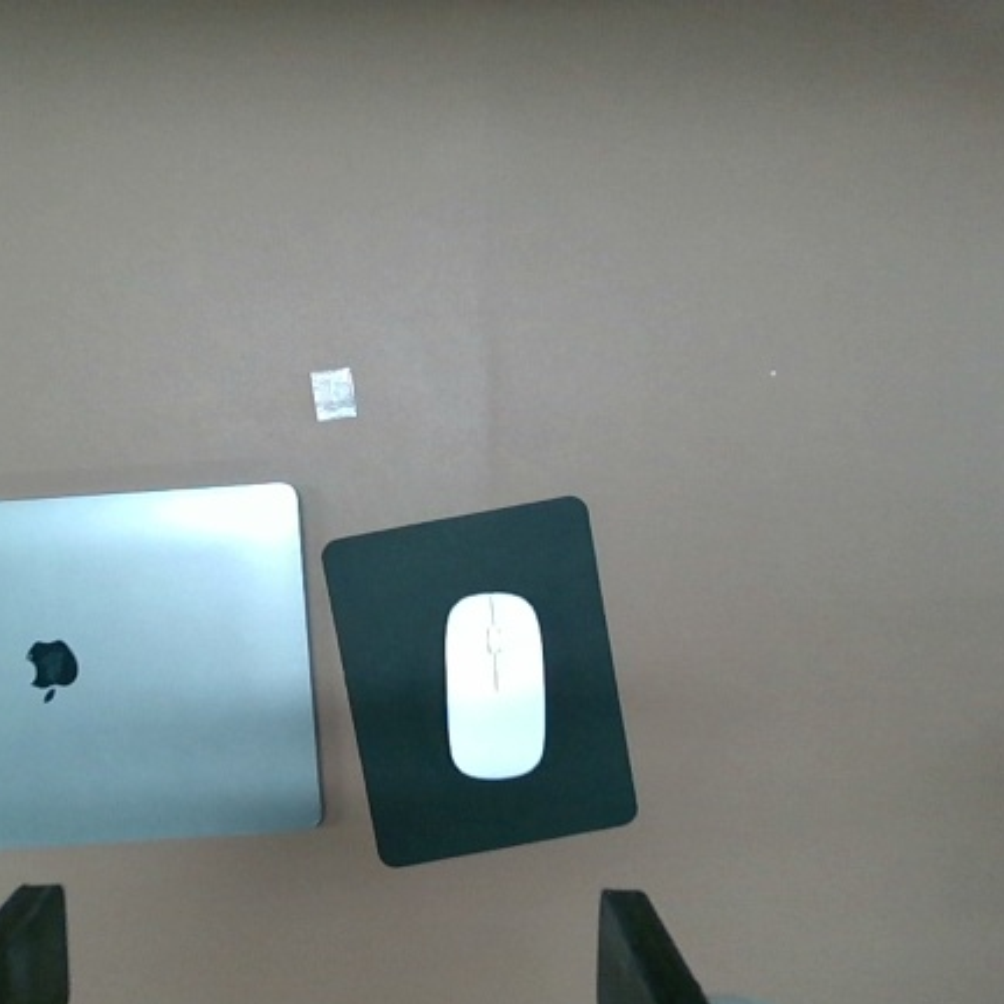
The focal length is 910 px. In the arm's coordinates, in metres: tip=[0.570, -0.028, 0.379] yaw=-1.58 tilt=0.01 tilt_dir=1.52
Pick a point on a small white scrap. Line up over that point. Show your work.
Small white scrap: at (331, 394)
Spot straight below the gripper: (380, 615)
Error right in the picture ≈ -0.026 m
Error up in the picture ≈ 0.134 m
Picture right, in the arm's axes = (cos(yaw), sin(yaw)) = (cos(-1.58), sin(-1.58)) = (-0.009, -1.000)
Picture up, in the arm's axes = (-sin(yaw), cos(yaw)) = (1.000, -0.009)
Move = error right * picture right + error up * picture up = -0.026 * (-0.009, -1.000) + 0.134 * (1.000, -0.009) = (0.134, 0.025) m
New position = tip + move = (0.570, -0.028) + (0.134, 0.025) = (0.704, -0.003) m
Length of the move = sqrt(0.134^2 + 0.025^2) = 0.136 m
Lined up before moving (within 0.02 m)? 0.136 >= 0.02, so no
